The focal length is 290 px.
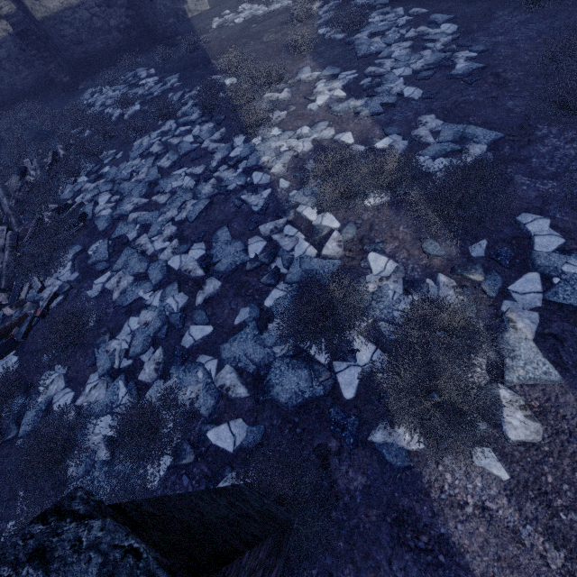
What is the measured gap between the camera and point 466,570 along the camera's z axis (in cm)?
231

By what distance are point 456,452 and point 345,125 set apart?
597 centimetres

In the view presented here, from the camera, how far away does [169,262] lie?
5098mm

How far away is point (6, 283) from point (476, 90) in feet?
32.9

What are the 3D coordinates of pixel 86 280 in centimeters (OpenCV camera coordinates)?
(-389, -15, 555)

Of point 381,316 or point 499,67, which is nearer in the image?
point 381,316

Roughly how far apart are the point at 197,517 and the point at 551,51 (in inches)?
330

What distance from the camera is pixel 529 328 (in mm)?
3037

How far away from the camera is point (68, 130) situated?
9.21m

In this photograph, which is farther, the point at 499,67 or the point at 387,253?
the point at 499,67

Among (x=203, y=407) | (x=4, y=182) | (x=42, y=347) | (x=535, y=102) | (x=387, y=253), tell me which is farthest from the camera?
(x=4, y=182)

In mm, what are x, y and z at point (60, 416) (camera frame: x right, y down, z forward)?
(-3064, 1729, 3883)

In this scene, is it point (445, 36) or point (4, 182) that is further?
point (4, 182)

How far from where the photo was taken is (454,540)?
7.94 feet

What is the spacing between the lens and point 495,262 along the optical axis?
11.8ft

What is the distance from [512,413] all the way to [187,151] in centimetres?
781

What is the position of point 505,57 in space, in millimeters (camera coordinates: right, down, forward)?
(4398, -4690, 5852)

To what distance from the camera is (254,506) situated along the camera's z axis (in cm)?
238

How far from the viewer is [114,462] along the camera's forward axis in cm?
344

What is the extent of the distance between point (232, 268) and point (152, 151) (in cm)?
518

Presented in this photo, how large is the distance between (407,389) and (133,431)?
310cm

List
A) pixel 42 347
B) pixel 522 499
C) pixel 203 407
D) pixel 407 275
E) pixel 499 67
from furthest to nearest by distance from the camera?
pixel 499 67
pixel 42 347
pixel 407 275
pixel 203 407
pixel 522 499

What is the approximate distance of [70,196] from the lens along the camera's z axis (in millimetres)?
7414
